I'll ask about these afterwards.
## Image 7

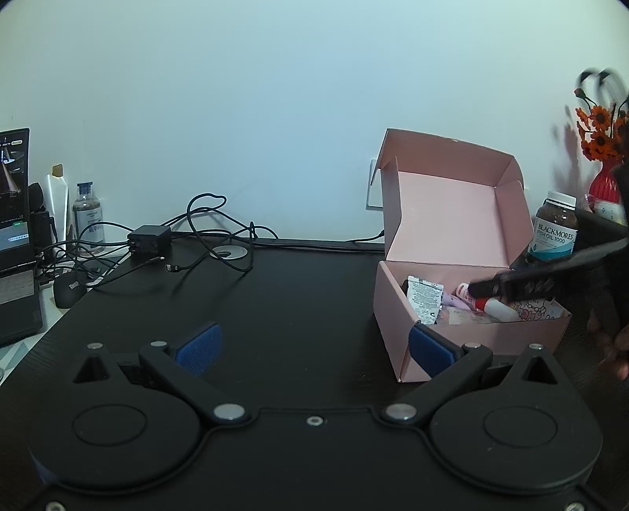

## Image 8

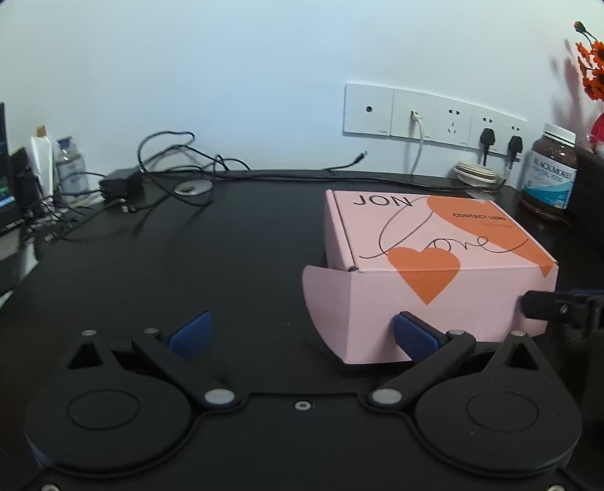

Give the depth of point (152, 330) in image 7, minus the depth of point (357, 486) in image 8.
20.7 centimetres.
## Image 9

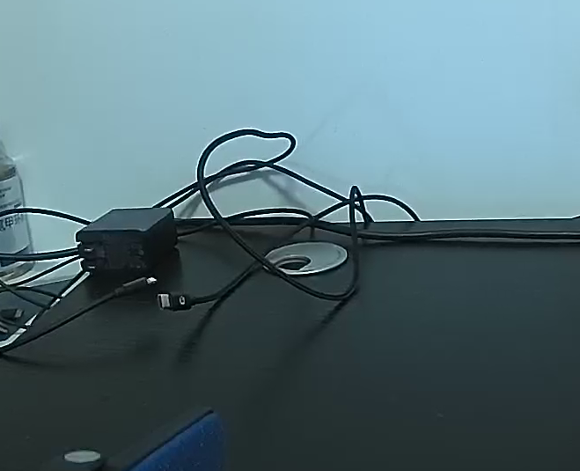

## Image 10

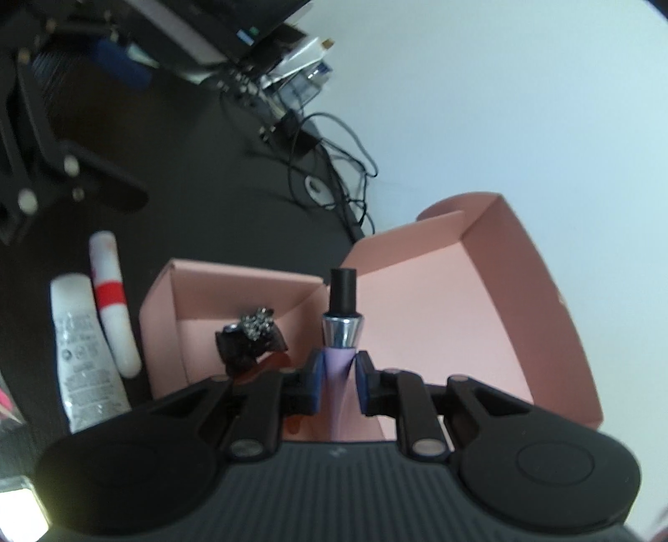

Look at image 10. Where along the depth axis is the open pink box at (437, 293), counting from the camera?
~21.6 centimetres.
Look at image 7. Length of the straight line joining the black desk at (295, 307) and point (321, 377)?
~11.1 centimetres.
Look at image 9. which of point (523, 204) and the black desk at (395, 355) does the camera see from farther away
Point (523, 204).
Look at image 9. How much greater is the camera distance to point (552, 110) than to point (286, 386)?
~18.5 centimetres.
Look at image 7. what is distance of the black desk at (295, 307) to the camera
~31.4 centimetres.
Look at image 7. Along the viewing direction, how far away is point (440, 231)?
~30.8 centimetres.
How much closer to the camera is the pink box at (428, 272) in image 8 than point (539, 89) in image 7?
33.5 centimetres.
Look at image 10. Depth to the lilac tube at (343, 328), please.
~14.3 centimetres.
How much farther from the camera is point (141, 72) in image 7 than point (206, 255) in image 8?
15.6 centimetres.
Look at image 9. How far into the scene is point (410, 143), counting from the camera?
~52.4 centimetres.
